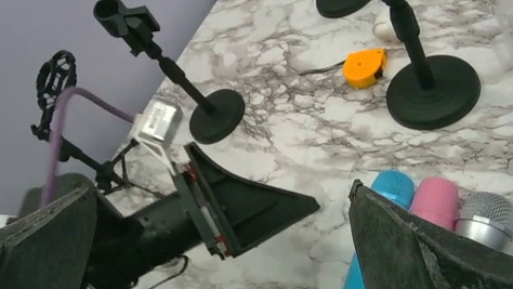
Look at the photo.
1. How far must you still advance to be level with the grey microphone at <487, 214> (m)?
~0.112m
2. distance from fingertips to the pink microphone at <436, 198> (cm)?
~33.7cm
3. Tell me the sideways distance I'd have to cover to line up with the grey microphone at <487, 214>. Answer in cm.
23.1cm right
